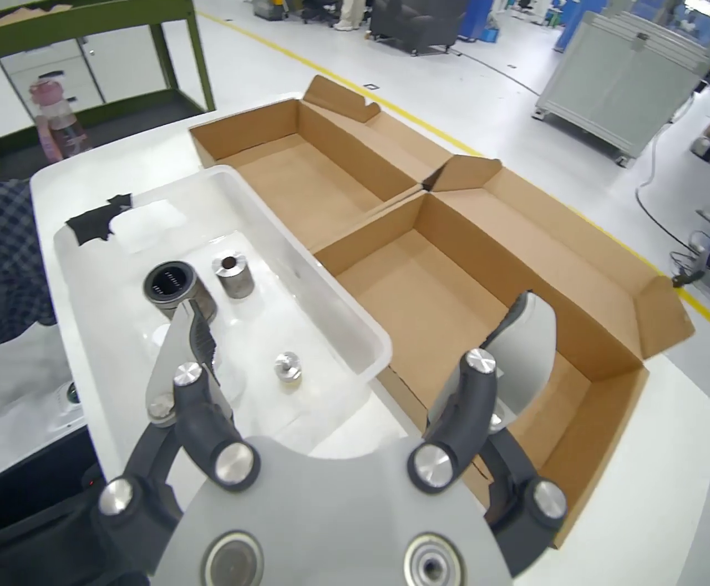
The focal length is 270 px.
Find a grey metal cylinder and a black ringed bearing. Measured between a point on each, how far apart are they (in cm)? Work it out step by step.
Grey metal cylinder: pixel (233, 274), depth ≈ 29.6 cm
Black ringed bearing: pixel (166, 283), depth ≈ 27.7 cm
Gap in the image plane ≈ 6.5 cm
Depth gap = 29.6 - 27.7 = 1.9 cm
Total distance = √(gap in the image plane² + depth gap²) = √(6.5² + 1.9²) = 6.8 cm
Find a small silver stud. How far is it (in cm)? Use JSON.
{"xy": [288, 366], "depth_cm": 24.9}
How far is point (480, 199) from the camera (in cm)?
43.8
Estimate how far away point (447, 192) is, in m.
0.399
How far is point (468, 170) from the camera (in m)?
0.415
